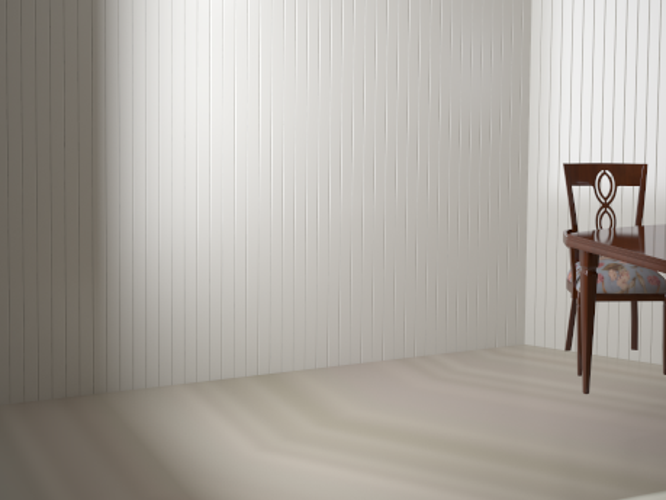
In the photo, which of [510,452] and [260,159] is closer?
[510,452]

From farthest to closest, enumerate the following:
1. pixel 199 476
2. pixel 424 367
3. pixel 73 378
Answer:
pixel 424 367
pixel 73 378
pixel 199 476

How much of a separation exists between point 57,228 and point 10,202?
8.0 inches

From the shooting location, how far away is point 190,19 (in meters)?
5.18

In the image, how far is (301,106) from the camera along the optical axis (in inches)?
213

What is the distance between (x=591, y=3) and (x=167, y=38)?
188 centimetres

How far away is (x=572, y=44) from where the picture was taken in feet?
18.6

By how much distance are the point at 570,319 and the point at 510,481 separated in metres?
0.99

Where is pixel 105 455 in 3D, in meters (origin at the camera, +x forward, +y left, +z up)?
(4.54, 0.76, -0.69)

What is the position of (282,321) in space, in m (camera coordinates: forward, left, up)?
(5.54, 0.21, -0.30)

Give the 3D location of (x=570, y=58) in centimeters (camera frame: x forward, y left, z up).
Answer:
(569, -107, 86)

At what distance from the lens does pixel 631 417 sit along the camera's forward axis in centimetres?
488

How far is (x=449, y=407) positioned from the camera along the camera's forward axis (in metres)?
5.04

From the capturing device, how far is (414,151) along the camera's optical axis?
5656 mm

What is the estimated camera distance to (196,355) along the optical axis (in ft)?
17.8

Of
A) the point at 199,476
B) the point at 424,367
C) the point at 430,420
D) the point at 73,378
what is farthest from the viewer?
the point at 424,367

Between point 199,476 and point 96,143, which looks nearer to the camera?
point 199,476

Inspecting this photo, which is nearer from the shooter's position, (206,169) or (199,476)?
(199,476)

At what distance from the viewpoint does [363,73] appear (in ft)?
18.0

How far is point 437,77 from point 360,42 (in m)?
0.40

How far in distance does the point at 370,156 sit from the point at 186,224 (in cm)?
85

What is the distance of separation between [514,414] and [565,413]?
198mm

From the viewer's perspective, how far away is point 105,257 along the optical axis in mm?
5205
